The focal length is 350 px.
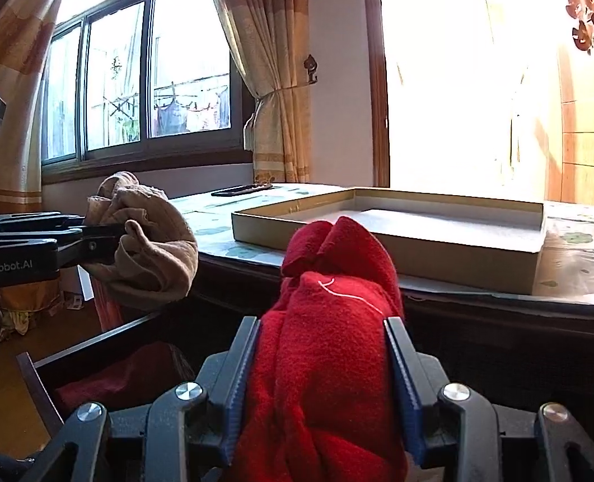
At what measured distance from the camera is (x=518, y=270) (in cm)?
19.1

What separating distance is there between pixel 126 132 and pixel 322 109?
43.54 inches

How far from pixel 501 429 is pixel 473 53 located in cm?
325.9

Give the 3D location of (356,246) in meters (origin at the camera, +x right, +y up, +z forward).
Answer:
(0.027, -0.002, 0.153)

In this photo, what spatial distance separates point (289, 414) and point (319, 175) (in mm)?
1362

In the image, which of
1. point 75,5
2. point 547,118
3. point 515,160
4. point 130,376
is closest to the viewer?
point 130,376

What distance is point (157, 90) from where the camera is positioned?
61.56 inches

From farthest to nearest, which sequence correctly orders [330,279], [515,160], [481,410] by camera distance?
[515,160] → [330,279] → [481,410]

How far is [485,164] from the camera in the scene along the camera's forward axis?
2.65 meters

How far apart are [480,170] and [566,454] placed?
10.234 ft

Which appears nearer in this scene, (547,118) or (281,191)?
(281,191)

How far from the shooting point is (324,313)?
0.11 metres

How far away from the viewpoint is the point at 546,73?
1.06 m

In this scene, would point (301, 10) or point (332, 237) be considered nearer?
point (332, 237)

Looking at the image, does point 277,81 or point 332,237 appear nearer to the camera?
point 332,237

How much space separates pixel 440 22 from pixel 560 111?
2.01 metres

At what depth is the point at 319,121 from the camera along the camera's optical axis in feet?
4.42

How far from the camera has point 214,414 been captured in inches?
2.86

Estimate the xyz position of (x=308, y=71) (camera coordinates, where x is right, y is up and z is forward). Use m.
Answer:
(0.040, 0.695, 1.291)

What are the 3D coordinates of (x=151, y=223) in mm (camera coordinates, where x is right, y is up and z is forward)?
(-84, 10, 186)

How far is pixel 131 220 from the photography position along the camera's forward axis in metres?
0.17

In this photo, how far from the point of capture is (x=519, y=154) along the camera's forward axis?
99.23 inches

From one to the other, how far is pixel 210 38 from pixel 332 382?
5.695 feet
